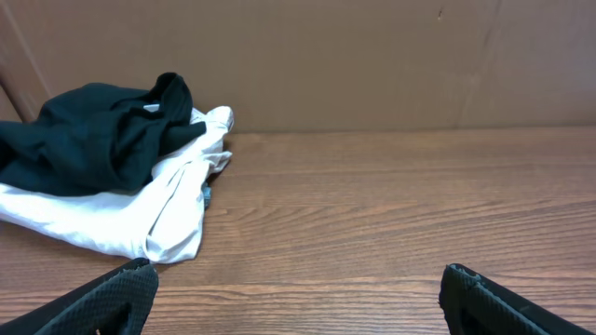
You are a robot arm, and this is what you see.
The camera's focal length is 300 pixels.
| the spot at pixel (493, 165) z-depth | 0.499 m. |
| distance camera to the brown cardboard wall seen at (373, 56) | 0.538 m. |
| distance from the spot at pixel (74, 69) to the brown cardboard wall seen at (373, 56) | 0.533 m. |
| the spot at pixel (74, 69) depth estimate | 0.533 m. |
| nearer to lens (the spot at pixel (259, 46) / the spot at pixel (415, 262)) | The spot at pixel (415, 262). |
| the spot at pixel (391, 313) camera distance | 0.269 m. |
| measured depth of the spot at pixel (344, 174) | 0.479 m. |
| the spot at pixel (579, 318) observed depth | 0.263 m. |
